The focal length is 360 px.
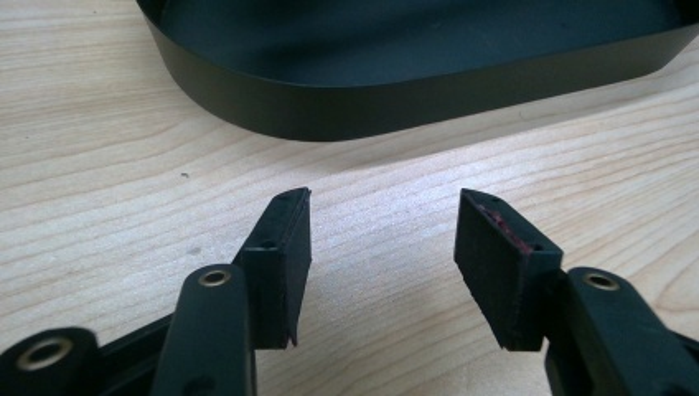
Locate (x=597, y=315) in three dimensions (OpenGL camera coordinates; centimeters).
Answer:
(4.0, -1.9, -5.7)

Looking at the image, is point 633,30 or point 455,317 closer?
point 455,317

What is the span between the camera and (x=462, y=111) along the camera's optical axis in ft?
0.50

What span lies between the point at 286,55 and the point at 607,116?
0.15m

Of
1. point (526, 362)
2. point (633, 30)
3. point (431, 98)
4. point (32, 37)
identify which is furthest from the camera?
point (633, 30)

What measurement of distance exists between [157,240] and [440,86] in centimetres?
11.3

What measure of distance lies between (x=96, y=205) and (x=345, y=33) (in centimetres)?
13.0

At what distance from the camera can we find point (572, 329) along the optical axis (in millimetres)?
62

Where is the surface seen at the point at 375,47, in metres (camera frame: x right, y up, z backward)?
(0.012, 0.073, -0.172)

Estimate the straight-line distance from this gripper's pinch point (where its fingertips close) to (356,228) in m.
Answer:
0.02

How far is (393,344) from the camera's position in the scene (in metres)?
0.11

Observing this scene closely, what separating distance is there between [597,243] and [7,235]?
20.4cm

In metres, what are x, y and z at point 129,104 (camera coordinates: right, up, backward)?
(-0.090, 0.038, -0.145)

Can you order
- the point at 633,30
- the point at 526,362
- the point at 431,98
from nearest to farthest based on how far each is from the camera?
the point at 526,362 → the point at 431,98 → the point at 633,30

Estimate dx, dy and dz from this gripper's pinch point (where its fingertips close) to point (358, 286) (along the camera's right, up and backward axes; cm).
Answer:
(-0.7, -2.1, -0.4)

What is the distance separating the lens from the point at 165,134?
0.459 ft

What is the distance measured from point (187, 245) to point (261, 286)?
59 mm

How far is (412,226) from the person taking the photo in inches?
5.10

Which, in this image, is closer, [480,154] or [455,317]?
[455,317]

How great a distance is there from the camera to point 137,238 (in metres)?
0.12

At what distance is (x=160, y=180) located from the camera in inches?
5.11

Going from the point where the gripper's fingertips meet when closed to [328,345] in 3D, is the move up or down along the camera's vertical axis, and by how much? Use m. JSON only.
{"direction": "down", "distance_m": 0.037}

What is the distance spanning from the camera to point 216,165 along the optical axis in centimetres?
13.5

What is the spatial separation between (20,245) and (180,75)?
79mm

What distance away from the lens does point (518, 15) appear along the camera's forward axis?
195 millimetres

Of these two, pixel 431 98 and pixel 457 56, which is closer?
pixel 431 98

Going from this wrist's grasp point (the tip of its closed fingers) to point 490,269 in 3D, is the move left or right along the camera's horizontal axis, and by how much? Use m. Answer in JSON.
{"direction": "right", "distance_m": 0.023}
